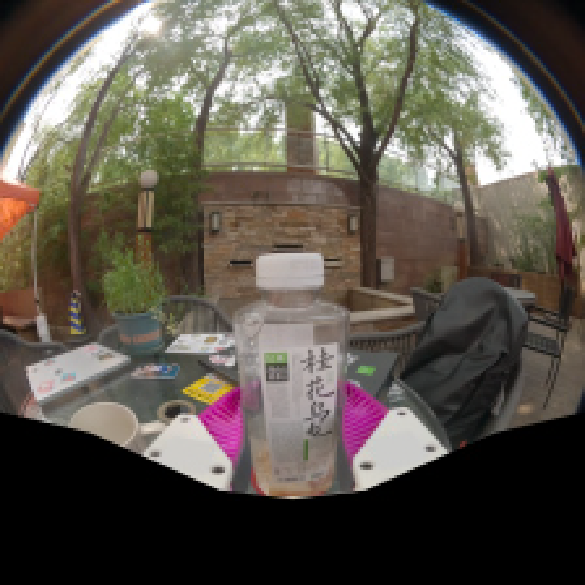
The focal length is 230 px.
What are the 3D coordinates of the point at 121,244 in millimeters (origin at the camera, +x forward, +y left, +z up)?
(1989, 1953, 531)

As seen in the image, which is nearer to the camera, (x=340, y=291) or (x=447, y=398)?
(x=447, y=398)

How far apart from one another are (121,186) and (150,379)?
124.09 inches

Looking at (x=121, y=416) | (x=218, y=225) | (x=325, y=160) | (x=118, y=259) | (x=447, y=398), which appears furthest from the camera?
(x=325, y=160)

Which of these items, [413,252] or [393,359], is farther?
[413,252]

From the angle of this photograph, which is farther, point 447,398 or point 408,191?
point 408,191

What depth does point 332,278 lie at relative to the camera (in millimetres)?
3685

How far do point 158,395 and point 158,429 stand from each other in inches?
8.47

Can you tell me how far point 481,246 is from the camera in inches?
170.95

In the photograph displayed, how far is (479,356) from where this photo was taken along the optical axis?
1.100 ft

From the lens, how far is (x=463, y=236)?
3340mm

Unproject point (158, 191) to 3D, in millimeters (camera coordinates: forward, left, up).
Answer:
(2284, 1701, 1242)

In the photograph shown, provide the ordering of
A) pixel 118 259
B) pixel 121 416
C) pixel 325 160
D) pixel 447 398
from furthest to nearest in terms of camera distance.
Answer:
pixel 325 160 > pixel 118 259 > pixel 447 398 > pixel 121 416

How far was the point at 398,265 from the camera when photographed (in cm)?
407.2

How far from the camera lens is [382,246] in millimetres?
3917

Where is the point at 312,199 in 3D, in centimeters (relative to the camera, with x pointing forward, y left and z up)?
(350.9, -29.7, 148.6)

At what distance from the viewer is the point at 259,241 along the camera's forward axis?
330.6 centimetres

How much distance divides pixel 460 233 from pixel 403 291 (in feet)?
5.539

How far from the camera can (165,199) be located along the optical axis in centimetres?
235.1

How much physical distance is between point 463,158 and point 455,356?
633.1 centimetres

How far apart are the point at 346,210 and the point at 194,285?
2677 mm

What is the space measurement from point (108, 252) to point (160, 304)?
231.9 cm

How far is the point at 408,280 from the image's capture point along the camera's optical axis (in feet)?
13.760
